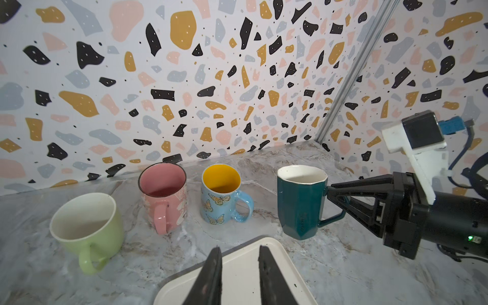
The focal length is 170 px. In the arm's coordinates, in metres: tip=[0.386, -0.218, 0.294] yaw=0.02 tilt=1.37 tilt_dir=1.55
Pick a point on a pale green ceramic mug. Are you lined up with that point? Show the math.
Pale green ceramic mug: at (105, 238)
Where the gripper would land if lowered straight down: below the image
Error right in the image ~ -0.182 m
Error up in the image ~ 0.106 m
Image right, in the arm's axes = (cos(yaw), sin(yaw)) = (cos(0.02), sin(0.02)) = (1.000, 0.020)
Image up, in the arm's axes = (-sin(yaw), cos(yaw)) = (-0.020, 1.000)
Move = error right * image right + error up * image up = -0.182 * (1.000, 0.020) + 0.106 * (-0.020, 1.000) = (-0.184, 0.102) m
Goal = tip + move = (0.386, -0.218) + (-0.184, 0.102) = (0.202, -0.116) m
Distance to move = sqrt((-0.184)**2 + 0.102**2) = 0.210 m
Lined up (within 0.02 m)? 0.210 >= 0.02, so no
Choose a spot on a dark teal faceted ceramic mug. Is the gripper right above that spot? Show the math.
Dark teal faceted ceramic mug: at (300, 203)
Where the gripper would land if lowered straight down: below the image
Error right in the image ~ 0.122 m
Error up in the image ~ 0.133 m
Image right, in the arm's axes = (cos(yaw), sin(yaw)) = (cos(0.02), sin(0.02)) = (1.000, 0.020)
Image up, in the arm's axes = (-sin(yaw), cos(yaw)) = (-0.020, 1.000)
Move = error right * image right + error up * image up = 0.122 * (1.000, 0.020) + 0.133 * (-0.020, 1.000) = (0.119, 0.135) m
Goal = tip + move = (0.386, -0.218) + (0.119, 0.135) = (0.505, -0.083) m
Distance to move = sqrt(0.119**2 + 0.135**2) = 0.180 m
Lined up (within 0.02 m)? 0.180 >= 0.02, so no
